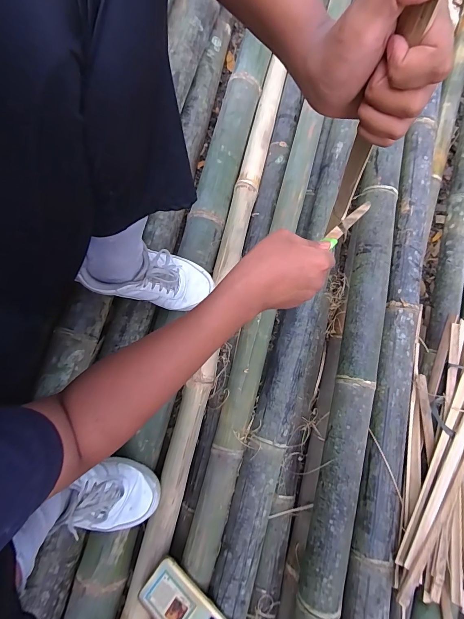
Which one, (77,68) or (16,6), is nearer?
(16,6)

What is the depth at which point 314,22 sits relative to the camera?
0.212m

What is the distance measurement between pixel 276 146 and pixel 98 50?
0.616 m

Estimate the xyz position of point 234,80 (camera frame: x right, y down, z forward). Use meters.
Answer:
(0.011, -0.575, 0.772)

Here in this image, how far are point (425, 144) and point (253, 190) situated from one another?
1.465ft

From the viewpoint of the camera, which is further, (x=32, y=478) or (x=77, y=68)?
(x=32, y=478)

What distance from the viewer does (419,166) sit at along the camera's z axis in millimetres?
719

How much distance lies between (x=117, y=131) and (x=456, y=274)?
2.415 ft

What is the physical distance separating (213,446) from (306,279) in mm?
414

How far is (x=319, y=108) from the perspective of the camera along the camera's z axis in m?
0.248

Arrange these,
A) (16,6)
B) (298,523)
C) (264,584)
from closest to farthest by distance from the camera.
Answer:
(16,6)
(264,584)
(298,523)

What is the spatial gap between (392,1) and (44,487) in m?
0.423

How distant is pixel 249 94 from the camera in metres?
0.760

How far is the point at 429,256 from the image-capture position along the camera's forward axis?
32.54 inches

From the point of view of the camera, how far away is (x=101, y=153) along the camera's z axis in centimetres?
32.0

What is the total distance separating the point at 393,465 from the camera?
58.5 centimetres

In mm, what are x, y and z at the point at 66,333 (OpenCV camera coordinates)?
(-285, 38, 590)

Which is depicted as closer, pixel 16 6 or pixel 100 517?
pixel 16 6

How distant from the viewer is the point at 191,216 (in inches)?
27.92

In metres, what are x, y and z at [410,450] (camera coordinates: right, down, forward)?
(0.352, 0.273, 0.607)

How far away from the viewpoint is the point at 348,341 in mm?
586

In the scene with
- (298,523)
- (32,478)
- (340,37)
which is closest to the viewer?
(340,37)

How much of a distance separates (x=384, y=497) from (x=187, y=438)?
378mm
